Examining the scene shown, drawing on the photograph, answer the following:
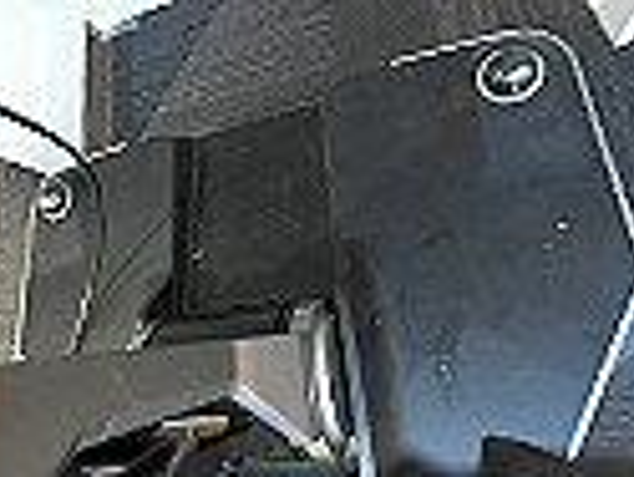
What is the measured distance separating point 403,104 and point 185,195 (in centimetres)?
26.6

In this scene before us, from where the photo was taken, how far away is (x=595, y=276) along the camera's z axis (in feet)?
1.206

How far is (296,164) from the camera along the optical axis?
20.13 inches

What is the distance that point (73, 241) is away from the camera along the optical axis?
526mm

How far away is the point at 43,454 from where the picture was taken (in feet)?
0.405

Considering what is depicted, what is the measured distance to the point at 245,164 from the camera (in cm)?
53.4

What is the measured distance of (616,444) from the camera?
1.888ft

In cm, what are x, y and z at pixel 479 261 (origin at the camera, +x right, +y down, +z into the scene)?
(13.6, 2.0, 39.3)

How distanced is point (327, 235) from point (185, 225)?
0.562 feet

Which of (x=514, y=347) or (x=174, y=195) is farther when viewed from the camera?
(x=174, y=195)

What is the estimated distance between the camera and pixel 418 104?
0.449 m

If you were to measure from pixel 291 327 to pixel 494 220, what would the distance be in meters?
0.199

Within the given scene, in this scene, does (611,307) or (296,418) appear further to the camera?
(611,307)

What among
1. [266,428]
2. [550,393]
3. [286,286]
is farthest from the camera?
[286,286]

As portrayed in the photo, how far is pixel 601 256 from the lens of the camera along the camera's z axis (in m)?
0.370

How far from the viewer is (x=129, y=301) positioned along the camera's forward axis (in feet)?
1.577

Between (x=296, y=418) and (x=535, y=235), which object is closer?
(x=296, y=418)

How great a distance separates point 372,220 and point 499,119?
0.472 feet

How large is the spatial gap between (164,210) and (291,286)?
0.177 meters

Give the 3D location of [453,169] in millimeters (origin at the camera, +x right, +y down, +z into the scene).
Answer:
(123, -62, 421)

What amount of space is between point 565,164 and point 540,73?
8.6cm

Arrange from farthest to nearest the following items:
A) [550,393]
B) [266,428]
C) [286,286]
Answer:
[286,286]
[550,393]
[266,428]

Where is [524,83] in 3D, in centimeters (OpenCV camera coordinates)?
(18.2, -13.6, 41.4)
